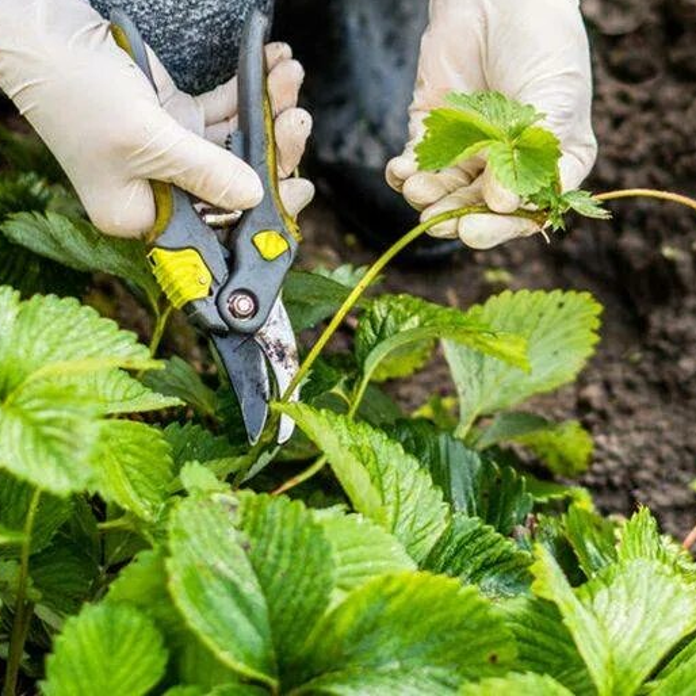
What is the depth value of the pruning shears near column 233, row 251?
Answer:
0.888 meters
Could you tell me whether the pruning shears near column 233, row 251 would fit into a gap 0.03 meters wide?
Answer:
no
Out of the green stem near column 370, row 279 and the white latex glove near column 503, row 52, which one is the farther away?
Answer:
the white latex glove
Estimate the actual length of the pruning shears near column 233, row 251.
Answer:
0.188 meters
